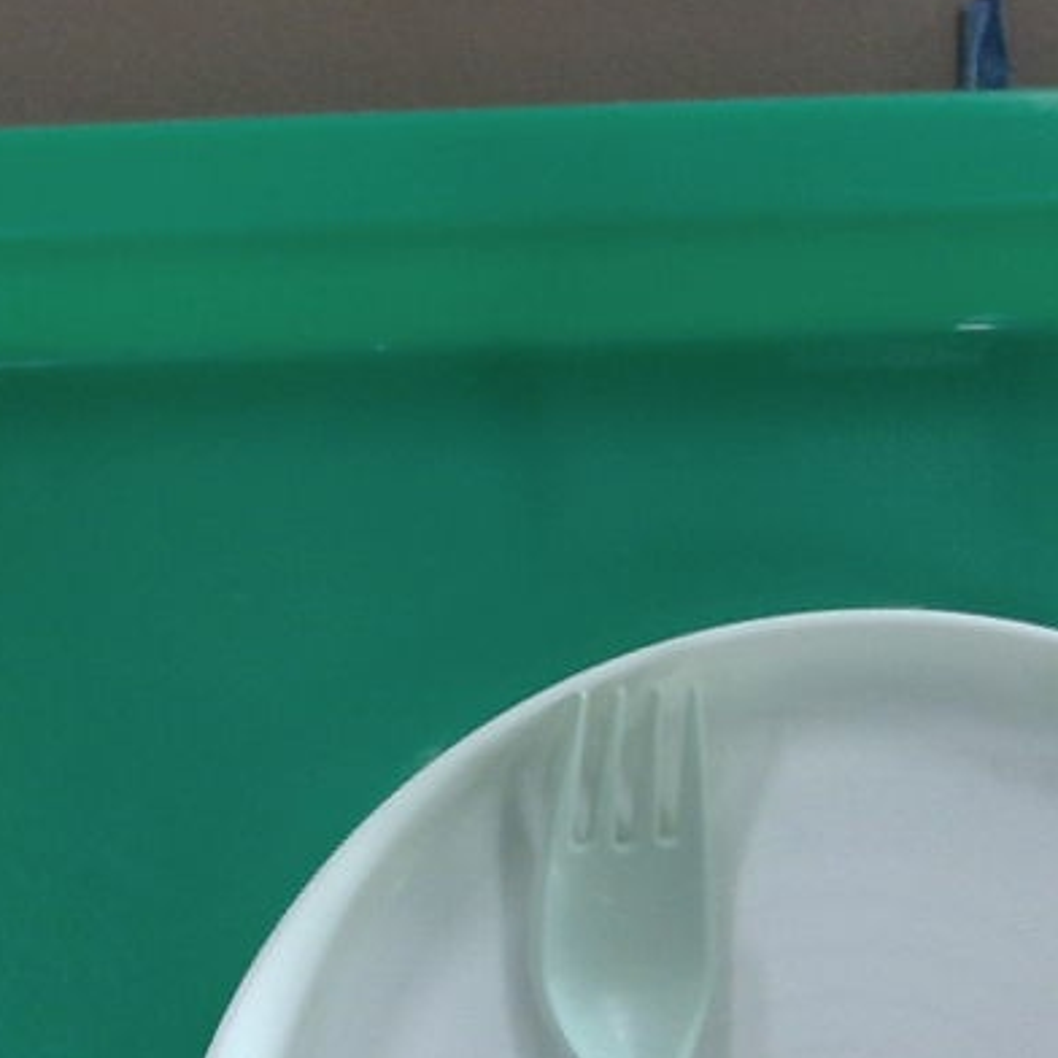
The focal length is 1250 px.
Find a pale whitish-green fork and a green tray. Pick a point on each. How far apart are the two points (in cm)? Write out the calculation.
Pale whitish-green fork: at (624, 954), depth ≈ 17.4 cm
Green tray: at (149, 481), depth ≈ 18.4 cm
Difference across the image ≈ 9.6 cm
Depth difference = 18.4 - 17.4 = 1.0 cm
Distance = √(difference across the image² + depth difference²) = √(9.6² + 1.0²) = 9.7 cm
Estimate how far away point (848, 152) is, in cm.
15.0
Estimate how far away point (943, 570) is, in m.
0.182
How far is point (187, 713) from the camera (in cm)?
18.4
